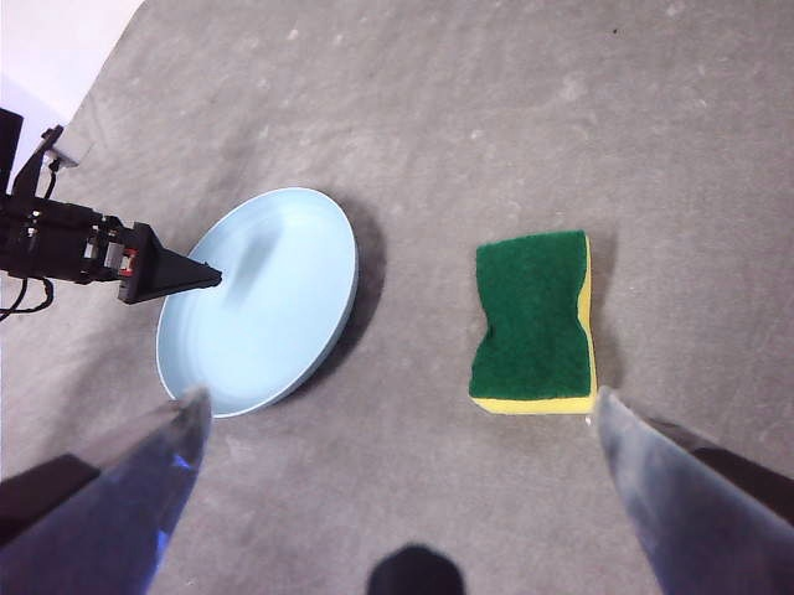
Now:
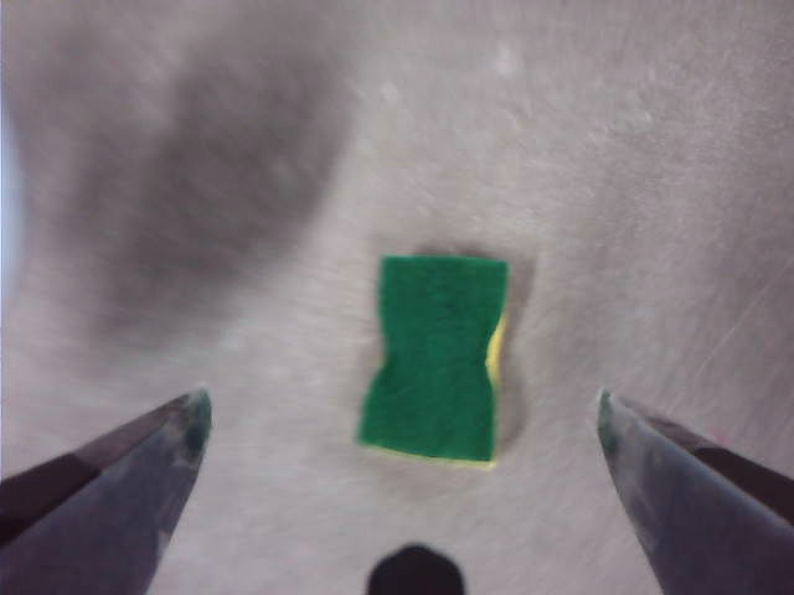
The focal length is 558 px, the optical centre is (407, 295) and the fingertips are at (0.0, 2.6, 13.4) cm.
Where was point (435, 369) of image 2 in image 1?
[530, 325]
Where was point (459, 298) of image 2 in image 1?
[544, 264]
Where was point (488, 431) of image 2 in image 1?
[584, 368]
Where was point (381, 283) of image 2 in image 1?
[478, 267]
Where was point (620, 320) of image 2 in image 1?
[704, 271]
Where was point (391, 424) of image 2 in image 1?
[495, 375]
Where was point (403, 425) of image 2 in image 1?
[506, 374]
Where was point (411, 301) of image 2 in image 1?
[503, 276]
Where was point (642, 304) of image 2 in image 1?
[722, 254]
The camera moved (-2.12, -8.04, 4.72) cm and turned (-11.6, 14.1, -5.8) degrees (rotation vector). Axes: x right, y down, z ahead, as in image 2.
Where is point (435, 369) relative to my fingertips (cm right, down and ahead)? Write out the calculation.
Same point in image 1: (530, 325)
Lens distortion: small
Without the rotation = (530, 325) rotated by (11.6, -14.1, 5.8) degrees = (393, 217)
Parallax in y = 217 - 369 = -152 px
Pixels from centre = 217 - 295 = -78 px
Depth = (focal length × move down - pixels from centre × move ahead) / parallax = (558 × (-8.04) - (-78) × 4.72) / (-152) = (-4486.32 - (-368.16)) / (-152) = -4118.16 / (-152) = 27.1 cm
Right of the camera = (x - centre x) × depth / focal length = (435 - 407) × 27.1 / 558 = 1.4 cm
Down from the camera = (y - centre y) × depth / focal length = (369 - 295) × 27.1 / 558 = 3.6 cm
From the fingertips = (right, down, depth) - fingertips = (1.4, 3.6, 27.1) - (0.0, 2.6, 13.4) = (1.4, 1.0, 13.7) cm
Would the fingertips close on that exact spot? no
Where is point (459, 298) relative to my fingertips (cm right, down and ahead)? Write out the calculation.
Same point in image 1: (544, 264)
Lens distortion: small
Without the rotation = (544, 264) rotated by (11.6, -14.1, 5.8) degrees = (414, 157)
Parallax in y = 157 - 298 = -141 px
Pixels from centre = 157 - 295 = -138 px
Depth = (focal length × move down - pixels from centre × move ahead) / parallax = (558 × (-8.04) - (-138) × 4.72) / (-141) = (-4486.32 - (-651.36)) / (-141) = -3834.96 / (-141) = 27.2 cm
Right of the camera = (x - centre x) × depth / focal length = (459 - 407) × 27.2 / 558 = 2.5 cm
Down from the camera = (y - centre y) × depth / focal length = (298 - 295) × 27.2 / 558 = 0.1 cm
From the fingertips = (right, down, depth) - fingertips = (2.5, 0.1, 27.2) - (0.0, 2.6, 13.4) = (2.5, -2.5, 13.8) cm
Would the fingertips close on that exact spot? no
